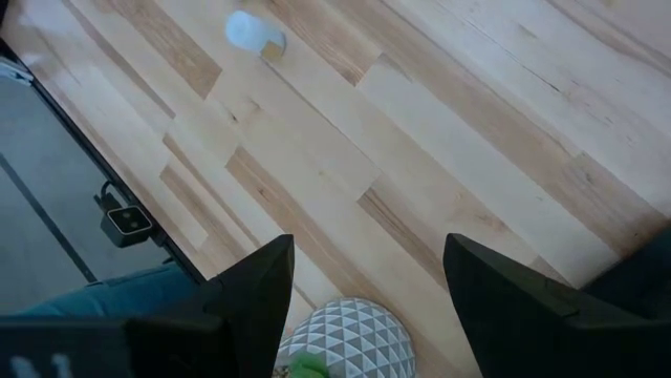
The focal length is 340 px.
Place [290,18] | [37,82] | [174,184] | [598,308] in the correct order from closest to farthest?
1. [598,308]
2. [290,18]
3. [174,184]
4. [37,82]

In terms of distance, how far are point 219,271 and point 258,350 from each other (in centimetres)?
40.7

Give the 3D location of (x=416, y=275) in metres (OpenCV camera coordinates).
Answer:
(0.079, 0.086, 0.349)

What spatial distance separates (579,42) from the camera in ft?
0.90

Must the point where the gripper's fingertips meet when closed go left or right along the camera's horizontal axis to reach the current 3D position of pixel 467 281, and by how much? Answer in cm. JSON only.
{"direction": "right", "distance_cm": 2.3}

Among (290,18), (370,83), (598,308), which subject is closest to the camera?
(598,308)

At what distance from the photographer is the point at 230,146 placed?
1.364ft

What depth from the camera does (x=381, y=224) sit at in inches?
14.03

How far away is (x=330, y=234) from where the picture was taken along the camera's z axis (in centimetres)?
38.0

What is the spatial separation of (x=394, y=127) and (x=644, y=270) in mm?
233

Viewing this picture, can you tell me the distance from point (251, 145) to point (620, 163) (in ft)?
1.18

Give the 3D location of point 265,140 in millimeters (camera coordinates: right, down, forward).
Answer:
(-86, -60, 396)

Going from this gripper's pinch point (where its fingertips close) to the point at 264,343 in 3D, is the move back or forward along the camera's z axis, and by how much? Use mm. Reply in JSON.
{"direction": "back", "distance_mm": 32}

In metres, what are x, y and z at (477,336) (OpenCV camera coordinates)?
(0.035, 0.037, 0.087)

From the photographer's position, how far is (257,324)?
2.83 inches

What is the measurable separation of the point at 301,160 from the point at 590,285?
11.75 inches

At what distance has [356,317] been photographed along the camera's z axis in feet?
1.07

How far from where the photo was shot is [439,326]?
347mm

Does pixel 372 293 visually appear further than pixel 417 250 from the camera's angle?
Yes

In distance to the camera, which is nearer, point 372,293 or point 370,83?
point 370,83

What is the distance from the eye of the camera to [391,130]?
1.115 ft

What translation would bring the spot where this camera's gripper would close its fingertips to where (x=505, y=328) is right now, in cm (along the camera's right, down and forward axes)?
(2.6, 1.1, -3.6)

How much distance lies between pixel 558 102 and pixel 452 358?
0.864 feet

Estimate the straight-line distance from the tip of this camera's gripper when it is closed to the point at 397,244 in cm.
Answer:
25.1

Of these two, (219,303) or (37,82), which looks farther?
(37,82)

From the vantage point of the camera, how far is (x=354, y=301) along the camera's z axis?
0.36 m

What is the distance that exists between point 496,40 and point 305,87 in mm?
190
